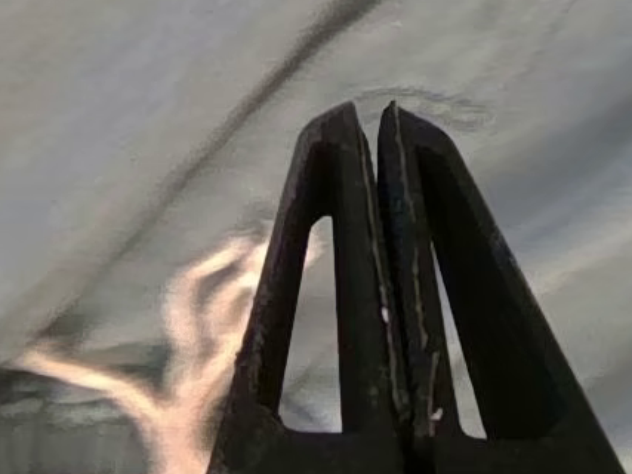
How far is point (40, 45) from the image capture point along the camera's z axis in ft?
0.787

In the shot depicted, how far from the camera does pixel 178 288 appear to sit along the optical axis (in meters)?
0.261

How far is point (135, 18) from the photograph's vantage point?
0.785 ft

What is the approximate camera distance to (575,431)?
0.278ft

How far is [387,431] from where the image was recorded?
0.277 feet

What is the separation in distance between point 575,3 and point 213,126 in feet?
0.328

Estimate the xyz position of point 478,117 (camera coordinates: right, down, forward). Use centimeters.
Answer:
(4.2, -3.1, 24.7)

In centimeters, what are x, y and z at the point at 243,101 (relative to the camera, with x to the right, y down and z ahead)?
(-2.0, -3.6, 25.2)

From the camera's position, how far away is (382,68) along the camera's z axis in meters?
0.249

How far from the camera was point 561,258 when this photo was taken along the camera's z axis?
24.8 cm

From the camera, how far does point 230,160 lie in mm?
259

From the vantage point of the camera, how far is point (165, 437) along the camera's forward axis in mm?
265

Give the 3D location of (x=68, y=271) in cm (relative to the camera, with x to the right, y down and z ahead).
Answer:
(-6.8, 0.9, 26.2)
